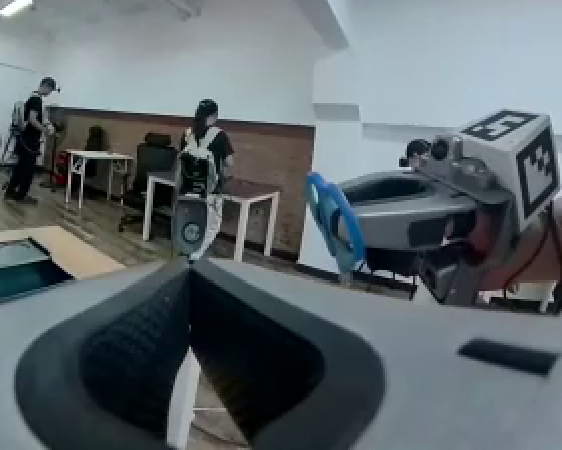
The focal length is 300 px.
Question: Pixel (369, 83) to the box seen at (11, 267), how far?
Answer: 301.3 centimeters

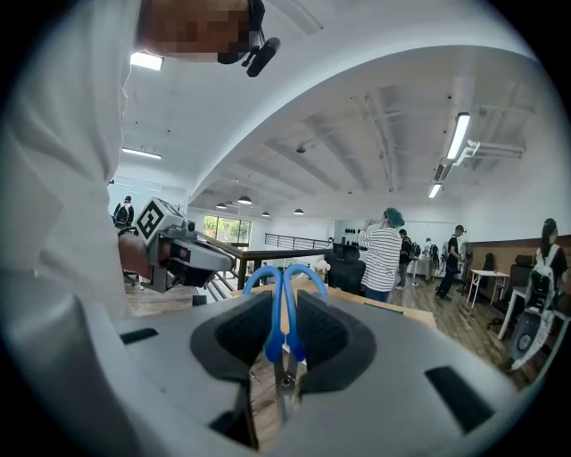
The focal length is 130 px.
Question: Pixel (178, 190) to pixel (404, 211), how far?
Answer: 903.4 centimeters

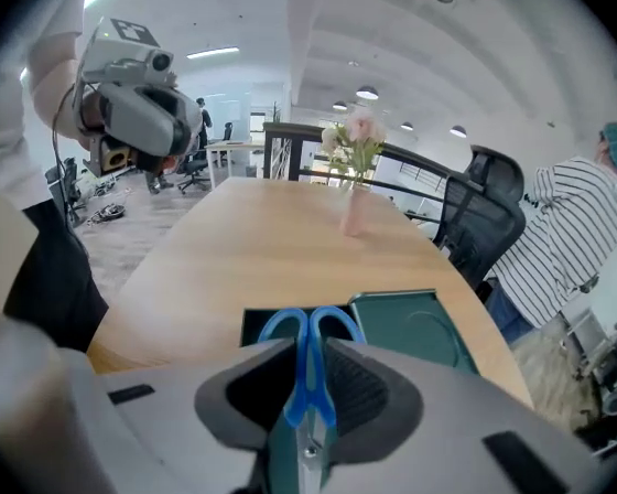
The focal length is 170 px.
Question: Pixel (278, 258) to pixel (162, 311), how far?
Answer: 22.3 centimeters

